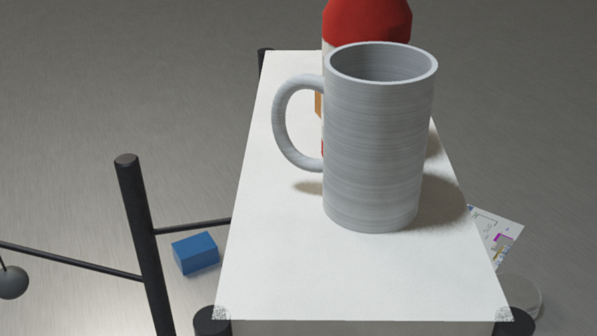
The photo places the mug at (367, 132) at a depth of 29.3 centimeters.
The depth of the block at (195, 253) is 90.6 centimeters.
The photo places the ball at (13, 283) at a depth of 60.3 centimeters.
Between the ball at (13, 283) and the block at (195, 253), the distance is 33.8 centimeters.
